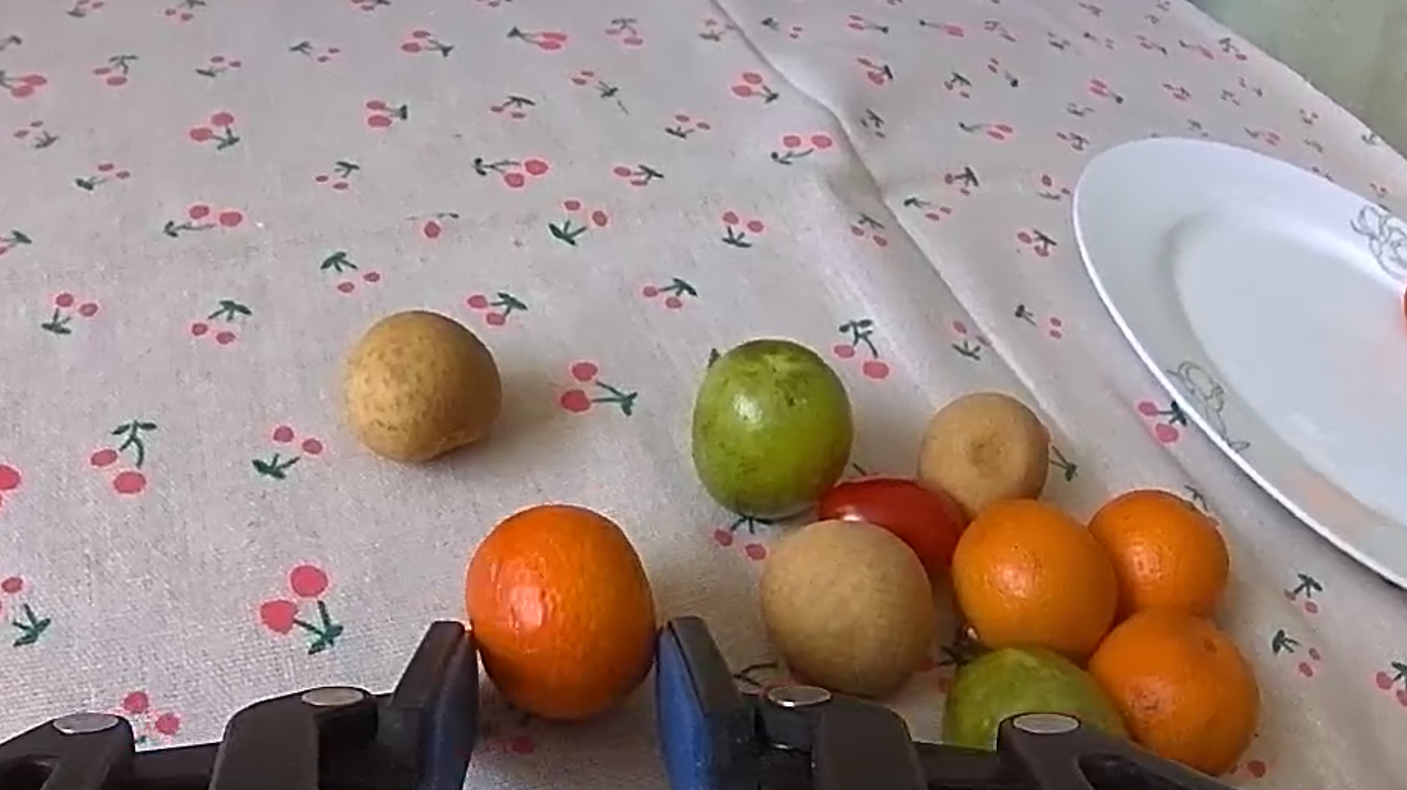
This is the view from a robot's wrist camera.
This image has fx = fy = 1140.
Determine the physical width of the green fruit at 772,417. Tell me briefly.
About 28 mm, judging by the image.
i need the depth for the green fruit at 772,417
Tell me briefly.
The depth is 192 mm.
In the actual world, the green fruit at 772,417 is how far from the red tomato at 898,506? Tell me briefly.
Roughly 27 mm in a straight line.
